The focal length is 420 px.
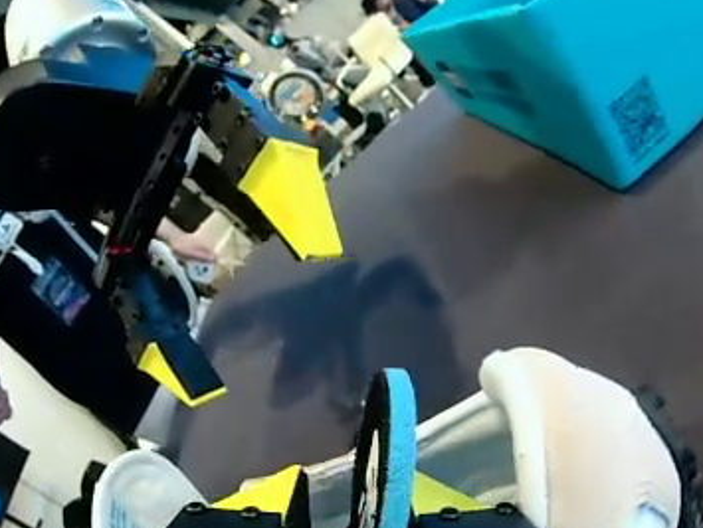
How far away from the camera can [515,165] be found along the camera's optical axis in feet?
1.204

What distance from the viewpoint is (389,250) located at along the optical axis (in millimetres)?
440

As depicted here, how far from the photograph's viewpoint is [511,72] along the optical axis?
269mm

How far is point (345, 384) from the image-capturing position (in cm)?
33.6

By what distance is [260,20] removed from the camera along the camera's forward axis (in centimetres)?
564.4

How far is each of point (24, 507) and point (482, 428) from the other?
297.9 cm

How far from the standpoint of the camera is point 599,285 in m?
0.213

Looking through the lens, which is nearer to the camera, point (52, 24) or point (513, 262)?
point (52, 24)

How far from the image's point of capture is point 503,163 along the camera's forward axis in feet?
1.266

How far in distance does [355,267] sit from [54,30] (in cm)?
38.1

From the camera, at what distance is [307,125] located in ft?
9.343

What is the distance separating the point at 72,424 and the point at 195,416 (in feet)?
8.715

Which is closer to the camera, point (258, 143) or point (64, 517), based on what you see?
point (258, 143)

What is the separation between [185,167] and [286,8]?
666.7 cm

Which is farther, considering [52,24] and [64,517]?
[64,517]

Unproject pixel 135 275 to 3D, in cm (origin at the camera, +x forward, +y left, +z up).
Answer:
(19.0, 10.8, -0.3)

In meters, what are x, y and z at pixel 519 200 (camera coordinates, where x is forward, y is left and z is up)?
(0.327, -0.139, 0.056)
